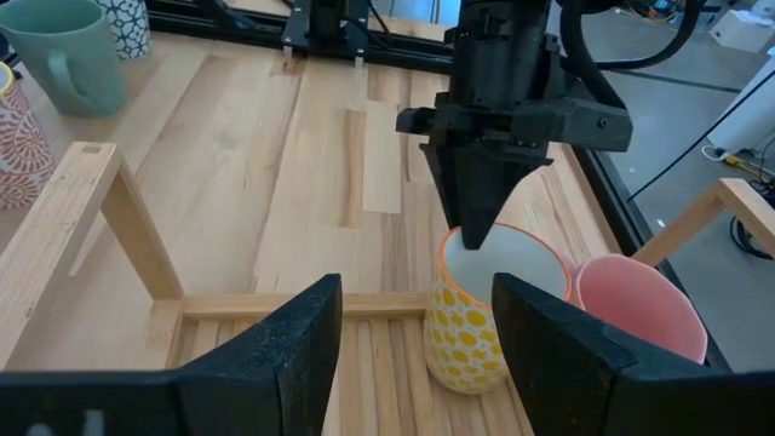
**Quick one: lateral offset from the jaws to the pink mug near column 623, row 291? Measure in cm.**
About 17 cm right, I think.

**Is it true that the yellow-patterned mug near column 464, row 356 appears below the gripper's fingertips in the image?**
Yes.

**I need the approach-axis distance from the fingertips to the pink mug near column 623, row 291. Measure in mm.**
164 mm from the fingertips.

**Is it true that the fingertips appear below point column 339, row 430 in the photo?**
No.

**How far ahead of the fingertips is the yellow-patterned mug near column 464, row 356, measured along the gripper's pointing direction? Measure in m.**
That'd be 0.12 m.

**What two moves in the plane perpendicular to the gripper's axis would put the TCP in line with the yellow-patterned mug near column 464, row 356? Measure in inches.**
You'd move 2 in right and 5 in down.

